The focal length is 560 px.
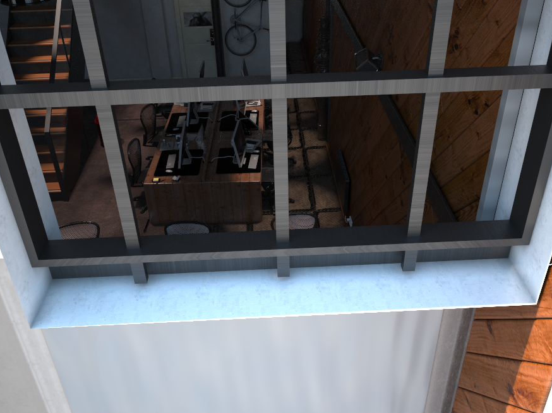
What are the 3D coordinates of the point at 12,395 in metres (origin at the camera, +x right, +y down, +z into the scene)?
(-1.73, 1.24, 3.68)

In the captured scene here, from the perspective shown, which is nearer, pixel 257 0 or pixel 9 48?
pixel 9 48

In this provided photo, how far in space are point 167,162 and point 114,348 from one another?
18.5 ft

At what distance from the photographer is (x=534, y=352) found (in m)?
2.66

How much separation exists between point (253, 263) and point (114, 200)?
7.00 m

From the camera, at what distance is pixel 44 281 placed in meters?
2.74

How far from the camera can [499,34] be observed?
291 cm

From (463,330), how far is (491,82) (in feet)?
6.06

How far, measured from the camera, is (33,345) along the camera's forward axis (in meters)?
3.44

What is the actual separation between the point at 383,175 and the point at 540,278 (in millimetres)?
3423

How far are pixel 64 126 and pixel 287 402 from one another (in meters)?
7.20

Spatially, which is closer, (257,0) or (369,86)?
(369,86)

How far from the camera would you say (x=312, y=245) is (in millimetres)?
2617

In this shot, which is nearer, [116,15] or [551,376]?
[551,376]

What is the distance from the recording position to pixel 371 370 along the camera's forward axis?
368 cm

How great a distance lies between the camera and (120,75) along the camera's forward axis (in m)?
13.8

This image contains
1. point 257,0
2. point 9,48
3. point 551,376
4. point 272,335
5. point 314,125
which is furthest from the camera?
point 257,0

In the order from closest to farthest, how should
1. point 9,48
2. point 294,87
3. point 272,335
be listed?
point 294,87 → point 272,335 → point 9,48

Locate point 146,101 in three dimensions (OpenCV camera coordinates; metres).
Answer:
(-0.51, -0.41, 2.21)

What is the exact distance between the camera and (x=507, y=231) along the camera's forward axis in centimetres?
267

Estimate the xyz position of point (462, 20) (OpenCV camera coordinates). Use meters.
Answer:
(1.14, -1.14, 3.43)

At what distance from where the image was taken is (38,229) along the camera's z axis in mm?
2593

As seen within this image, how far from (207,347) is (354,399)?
112 cm
